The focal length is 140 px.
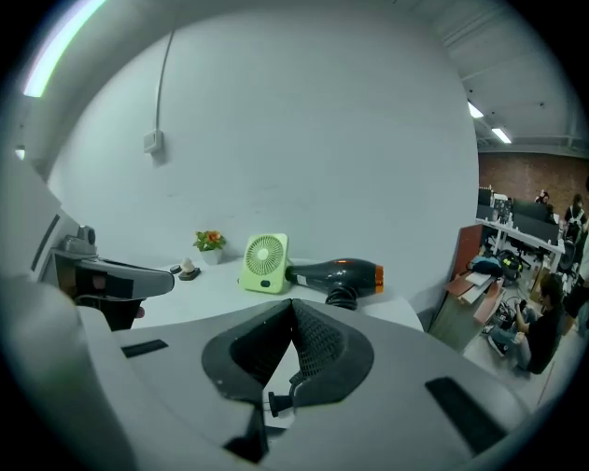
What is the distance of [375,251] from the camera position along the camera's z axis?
24.30 inches

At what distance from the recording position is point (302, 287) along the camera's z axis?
358 millimetres

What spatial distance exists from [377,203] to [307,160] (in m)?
0.346

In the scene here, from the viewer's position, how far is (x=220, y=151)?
1.506ft

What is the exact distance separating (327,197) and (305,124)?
0.292m

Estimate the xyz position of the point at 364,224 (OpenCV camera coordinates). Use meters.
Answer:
(0.302, -0.048, 0.574)

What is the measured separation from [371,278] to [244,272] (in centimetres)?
32.3

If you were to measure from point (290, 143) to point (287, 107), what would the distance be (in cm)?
14.7

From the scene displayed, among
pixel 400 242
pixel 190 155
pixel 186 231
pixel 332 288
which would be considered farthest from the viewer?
pixel 400 242

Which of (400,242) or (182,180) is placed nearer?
(182,180)

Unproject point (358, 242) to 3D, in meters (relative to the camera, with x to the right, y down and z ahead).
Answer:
(0.285, 0.029, 0.596)

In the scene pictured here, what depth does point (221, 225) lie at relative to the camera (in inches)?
21.48

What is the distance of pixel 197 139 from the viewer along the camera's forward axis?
434mm

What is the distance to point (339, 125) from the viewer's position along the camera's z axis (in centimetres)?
45.1

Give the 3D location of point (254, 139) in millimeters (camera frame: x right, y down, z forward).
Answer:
(-149, -358, 455)

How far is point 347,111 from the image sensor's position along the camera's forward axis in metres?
0.433

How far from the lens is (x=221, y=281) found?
16.58 inches

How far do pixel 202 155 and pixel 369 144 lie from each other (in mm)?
671

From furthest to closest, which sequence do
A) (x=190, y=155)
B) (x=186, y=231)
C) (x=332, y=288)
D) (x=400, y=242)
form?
(x=400, y=242) > (x=186, y=231) > (x=190, y=155) > (x=332, y=288)

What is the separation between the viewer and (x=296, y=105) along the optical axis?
1.383 ft

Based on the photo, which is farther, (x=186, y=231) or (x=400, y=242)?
(x=400, y=242)

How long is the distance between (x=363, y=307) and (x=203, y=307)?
392mm
